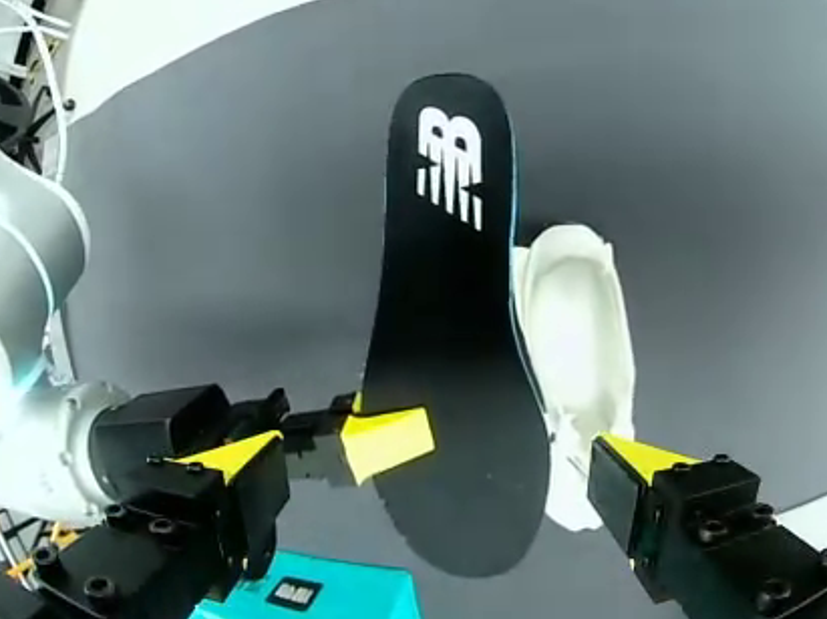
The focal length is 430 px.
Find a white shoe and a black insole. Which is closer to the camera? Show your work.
White shoe: at (568, 290), depth: about 29.3 cm
Black insole: at (465, 505), depth: about 18.8 cm
Compare the depths: 18.8 < 29.3
Closer: black insole
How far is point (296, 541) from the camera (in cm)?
45.6
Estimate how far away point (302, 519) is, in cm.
45.1
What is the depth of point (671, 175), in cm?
35.8
